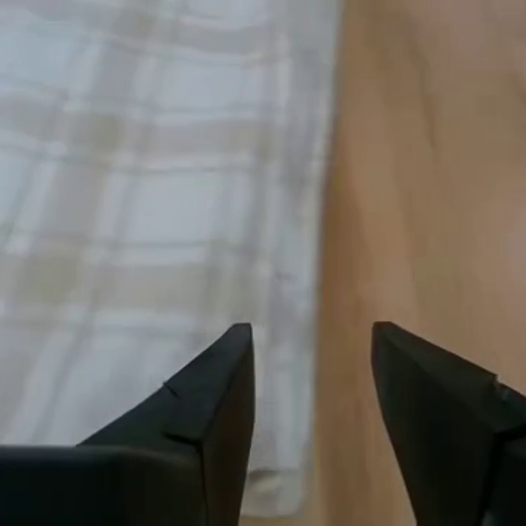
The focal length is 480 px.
### Can you tell how far the cloth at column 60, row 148 is from the camera (cm)?
Roughly 20.8 cm.

### To get the tool pointing straight at the cloth, which way do I go and by how much (cm)?
Left by 10.2 cm / up by 3.5 cm.

